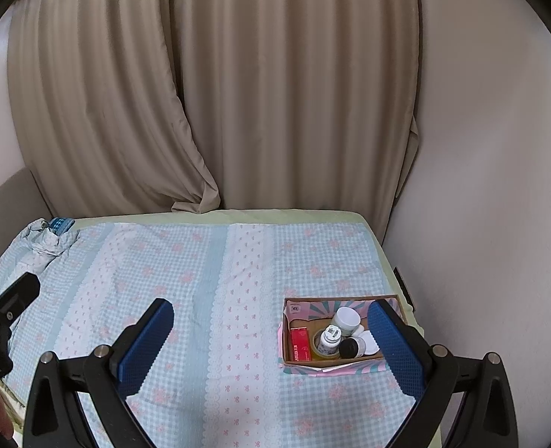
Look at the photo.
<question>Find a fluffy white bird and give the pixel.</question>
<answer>I can't find the fluffy white bird in this picture.</answer>
<question>I'd like the distance from the camera to the blue checked sheet located at 201,279. Tell me briefly.</question>
<answer>Close to 72.4 cm.</answer>
<question>In three-dimensional space, how far apart are the point at 101,282 and the point at 207,293? Tell me briefly.</question>
<answer>Somewhere around 44.3 cm.</answer>
<question>What's the distance to the white jar located at 347,319 from the camera position? Tell me briefly.</question>
<answer>I'd estimate 53.1 cm.</answer>
<question>Depth-wise, the point at 215,144 or the red carton: which comes first? Tell me briefly.</question>
<answer>Should be the red carton.</answer>
